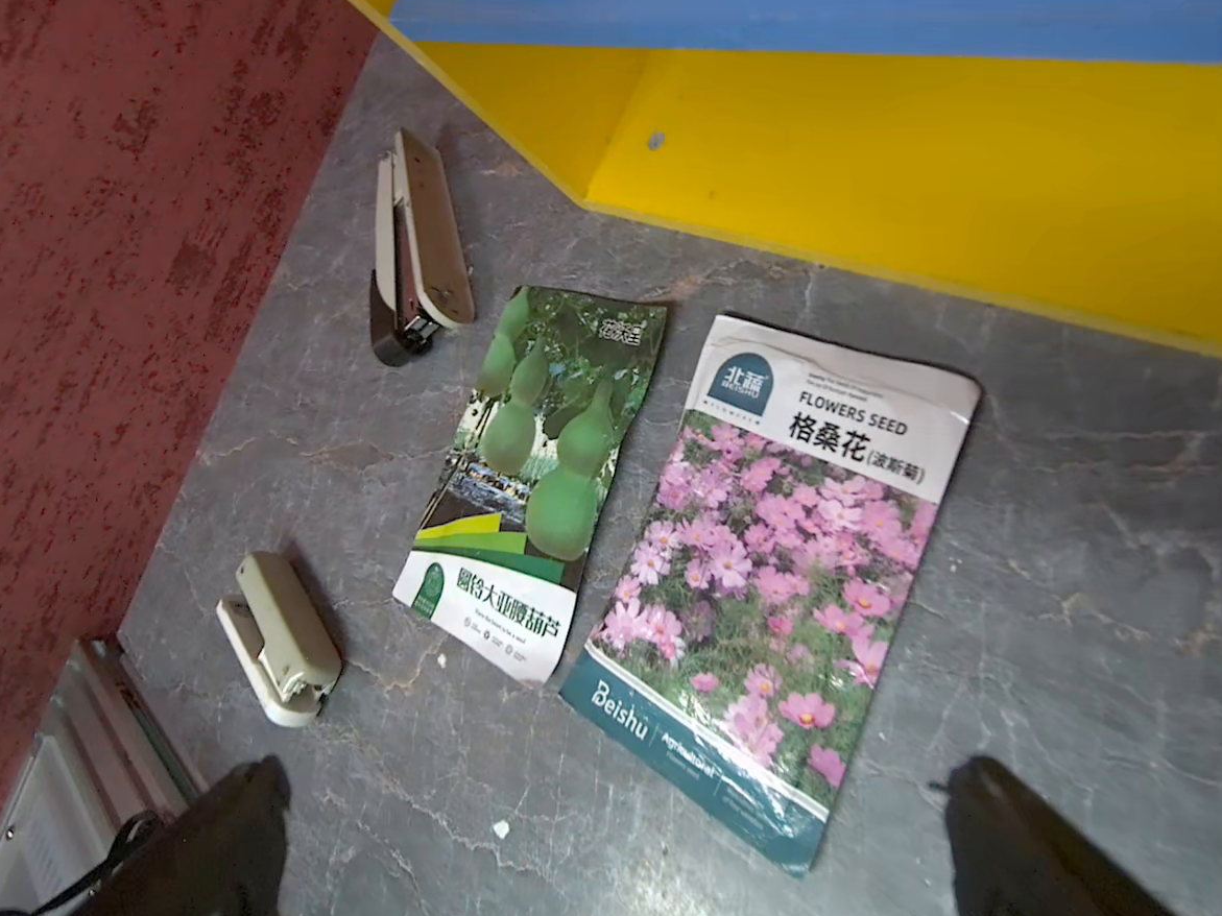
- estimated width of the seed bag at (x=723, y=675): 102 mm
- viewer distance to the seed bag at (x=723, y=675): 267 mm
